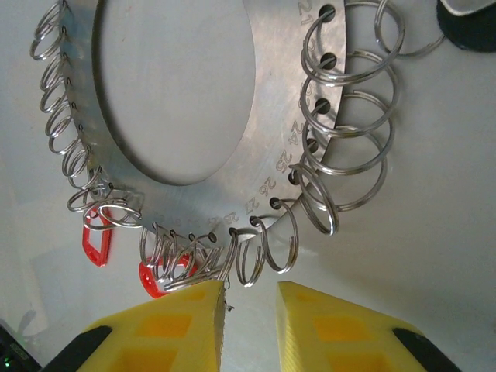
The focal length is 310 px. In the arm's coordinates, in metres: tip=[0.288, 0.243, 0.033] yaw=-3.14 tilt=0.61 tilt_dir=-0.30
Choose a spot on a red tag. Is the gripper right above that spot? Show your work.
Red tag: pixel (156, 279)
Where the gripper would land: (275, 271)
Offset right in the picture ≈ -0.061 m
Offset up in the picture ≈ -0.025 m
Picture right, in the arm's axes = (cos(yaw), sin(yaw)) = (cos(-3.14), sin(-3.14)) = (-1.000, -0.002)
Picture up, in the arm's axes = (-sin(yaw), cos(yaw)) = (0.002, -1.000)
Move = offset right * picture right + offset up * picture up = -0.061 * (-1.000, -0.002) + (-0.025) * (0.002, -1.000) = (0.061, 0.025) m
New position = tip + move = (0.288, 0.243) + (0.061, 0.025) = (0.349, 0.268) m
Distance to move = sqrt(0.061^2 + 0.025^2) = 0.066 m
Lined up (within 0.02 m)? 0.066 >= 0.02, so no
